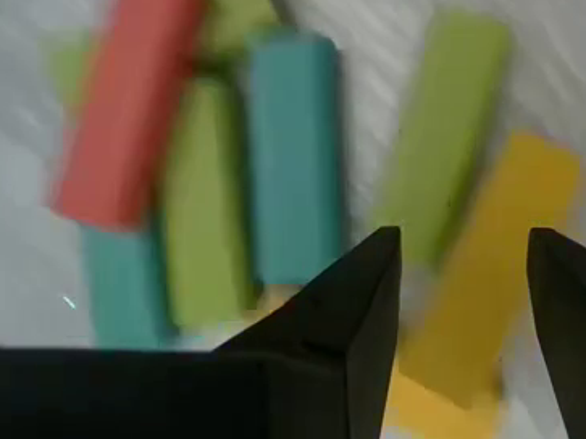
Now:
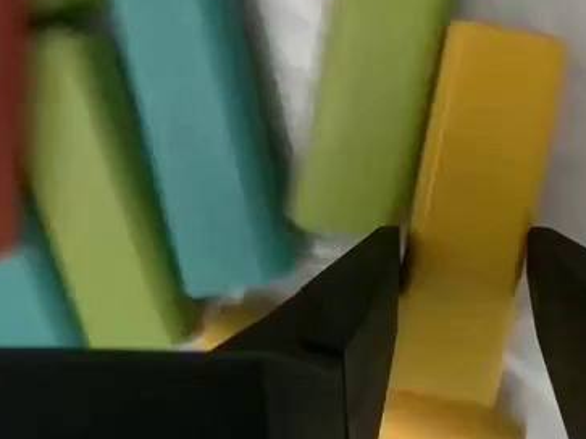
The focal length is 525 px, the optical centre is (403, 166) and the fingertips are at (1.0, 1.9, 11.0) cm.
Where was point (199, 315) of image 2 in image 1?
[260, 294]
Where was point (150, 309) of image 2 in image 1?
[230, 285]
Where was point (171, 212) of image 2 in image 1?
[262, 221]
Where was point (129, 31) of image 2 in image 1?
[258, 91]
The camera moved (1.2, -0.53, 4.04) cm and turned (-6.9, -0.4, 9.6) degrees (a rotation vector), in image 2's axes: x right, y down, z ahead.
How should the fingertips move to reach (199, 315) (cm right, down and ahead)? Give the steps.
Same point in image 1: (260, 294)
Lens distortion: small
Without the rotation = (260, 294) rotated by (6.9, 0.4, -9.6) degrees = (285, 250)
Disparity in x = 285 - 199 = 86 px
Pixels from centre = 285 - 403 = -118 px
Depth = (focal length * move right - pixels from centre * move ahead) / disparity = (525 * 1.2 - (-118) * 4.04) / 86 = (630 - (-476.72)) / 86 = 1106.72 / 86 = 12.9 cm
Right of the camera = (x - centre x) * depth / focal length = (199 - 403) * 12.9 / 525 = -5.0 cm
Down from the camera = (y - centre y) * depth / focal length = (315 - 166) * 12.9 / 525 = 3.7 cm
From the fingertips = (right, down, depth) - fingertips = (-5.0, 3.7, 12.9) - (1.0, 1.9, 11.0) = (-6.0, 1.8, 1.9) cm
Between the fingers? no
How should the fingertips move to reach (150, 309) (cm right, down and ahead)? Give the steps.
Same point in image 1: (230, 285)
Lens distortion: small
Without the rotation = (230, 285) rotated by (6.9, 0.4, -9.6) degrees = (254, 246)
Disparity in x = 254 - 150 = 104 px
Pixels from centre = 254 - 403 = -149 px
Depth = (focal length * move right - pixels from centre * move ahead) / disparity = (525 * 1.2 - (-149) * 4.04) / 104 = (630 - (-601.96)) / 104 = 1231.96 / 104 = 11.8 cm
Right of the camera = (x - centre x) * depth / focal length = (150 - 403) * 11.8 / 525 = -5.7 cm
Down from the camera = (y - centre y) * depth / focal length = (309 - 166) * 11.8 / 525 = 3.2 cm
From the fingertips = (right, down, depth) - fingertips = (-5.7, 3.2, 11.8) - (1.0, 1.9, 11.0) = (-6.7, 1.3, 0.8) cm
Between the fingers? no
